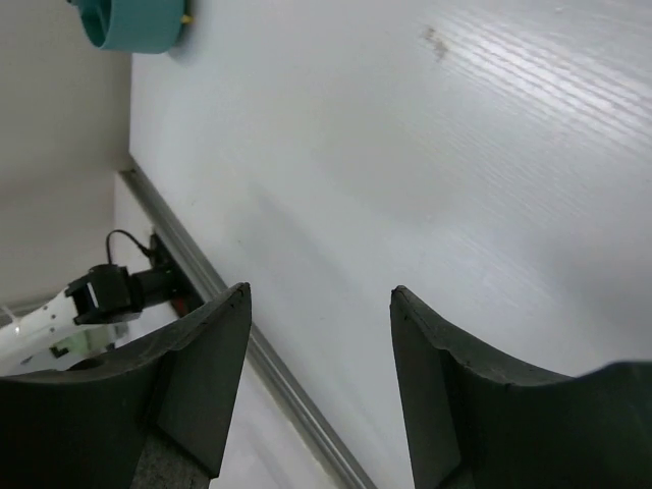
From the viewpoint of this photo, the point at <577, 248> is 9 in away.
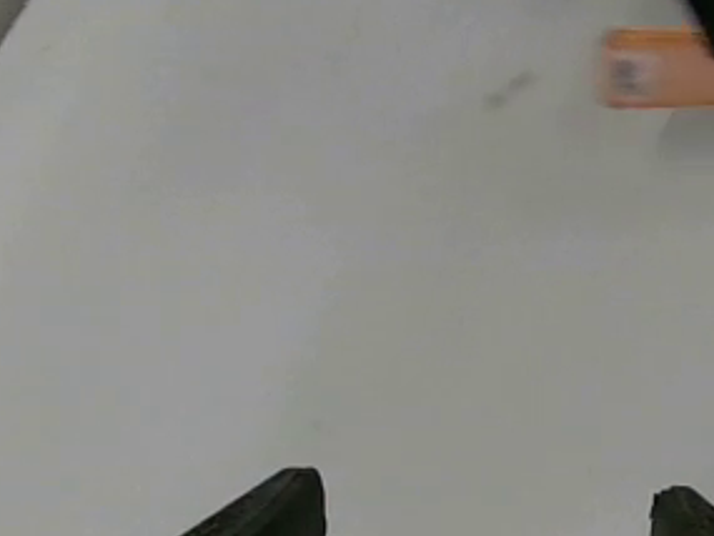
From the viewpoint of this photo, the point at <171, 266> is 20 in away.
